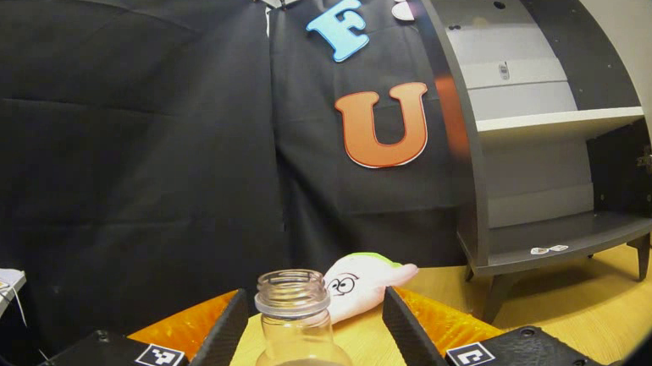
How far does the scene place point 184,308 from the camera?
67.4 centimetres

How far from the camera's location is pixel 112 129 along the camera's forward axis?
561mm

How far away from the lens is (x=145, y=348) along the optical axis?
0.06 meters

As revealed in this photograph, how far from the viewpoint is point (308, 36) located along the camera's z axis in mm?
976

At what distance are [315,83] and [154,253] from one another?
0.85 meters

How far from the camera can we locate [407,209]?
0.78 m

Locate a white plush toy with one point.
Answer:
(361, 281)

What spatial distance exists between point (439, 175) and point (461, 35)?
17.56 inches

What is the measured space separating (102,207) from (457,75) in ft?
2.80

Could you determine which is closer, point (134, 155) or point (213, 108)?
point (134, 155)

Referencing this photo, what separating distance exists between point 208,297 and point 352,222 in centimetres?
54.5

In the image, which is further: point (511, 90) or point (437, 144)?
point (437, 144)

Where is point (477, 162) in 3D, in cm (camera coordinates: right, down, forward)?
(18.7, -2.7, 29.7)

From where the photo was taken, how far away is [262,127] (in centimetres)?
93.1

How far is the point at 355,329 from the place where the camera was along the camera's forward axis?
1.340ft

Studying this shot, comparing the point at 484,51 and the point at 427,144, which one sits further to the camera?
the point at 427,144

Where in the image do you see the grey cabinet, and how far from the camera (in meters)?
[544, 120], 0.250 meters

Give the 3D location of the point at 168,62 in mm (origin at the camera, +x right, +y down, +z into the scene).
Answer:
(-496, -429, 669)

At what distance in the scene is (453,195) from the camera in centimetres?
70.9
